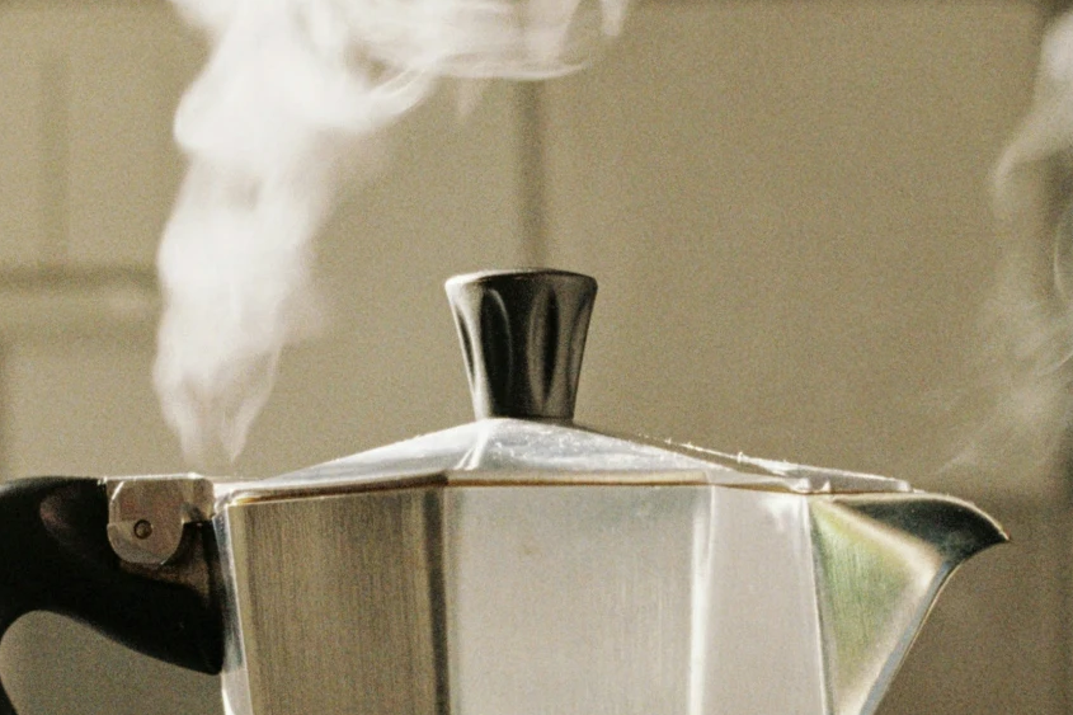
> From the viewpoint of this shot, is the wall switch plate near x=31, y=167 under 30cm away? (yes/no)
No
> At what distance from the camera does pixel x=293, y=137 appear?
About 77.8cm
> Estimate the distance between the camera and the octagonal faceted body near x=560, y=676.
About 52.9cm
